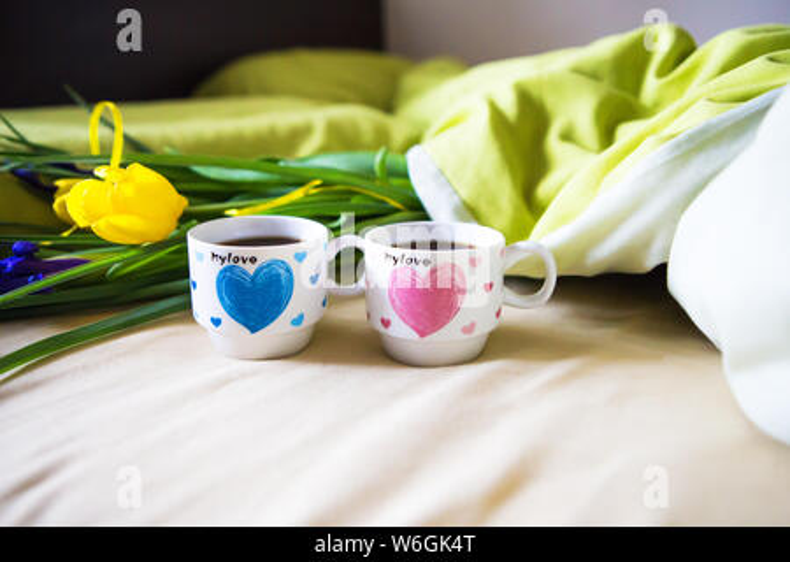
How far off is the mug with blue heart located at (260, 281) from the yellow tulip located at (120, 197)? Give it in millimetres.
about 110 mm
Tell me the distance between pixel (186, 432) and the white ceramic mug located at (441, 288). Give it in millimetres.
about 161 mm
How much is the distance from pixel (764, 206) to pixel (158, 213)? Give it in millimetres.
about 356 mm
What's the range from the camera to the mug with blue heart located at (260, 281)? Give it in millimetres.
about 571 mm
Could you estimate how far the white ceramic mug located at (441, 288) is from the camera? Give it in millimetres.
about 567 mm
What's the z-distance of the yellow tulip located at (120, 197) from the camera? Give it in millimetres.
about 607 mm
